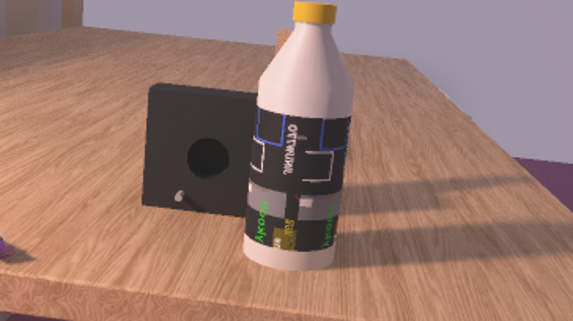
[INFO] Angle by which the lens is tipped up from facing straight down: 76 degrees
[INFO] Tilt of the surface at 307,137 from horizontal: 90 degrees
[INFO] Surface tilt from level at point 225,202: 90 degrees
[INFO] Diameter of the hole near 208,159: 4 cm
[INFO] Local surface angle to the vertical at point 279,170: 0 degrees
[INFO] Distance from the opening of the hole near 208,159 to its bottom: 2 cm
